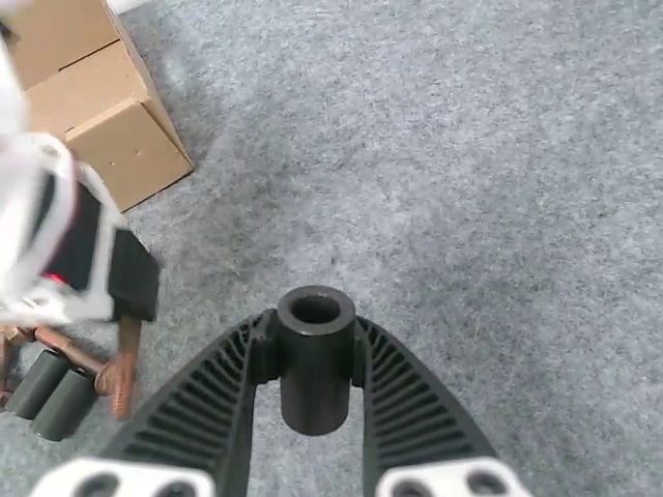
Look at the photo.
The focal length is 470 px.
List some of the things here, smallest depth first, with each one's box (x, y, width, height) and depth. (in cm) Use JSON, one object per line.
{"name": "copper bolt", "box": [34, 327, 82, 70], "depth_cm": 24.7}
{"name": "copper bolt", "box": [2, 326, 33, 20], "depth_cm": 26.8}
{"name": "brown cardboard box", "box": [12, 0, 180, 210], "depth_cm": 38.3}

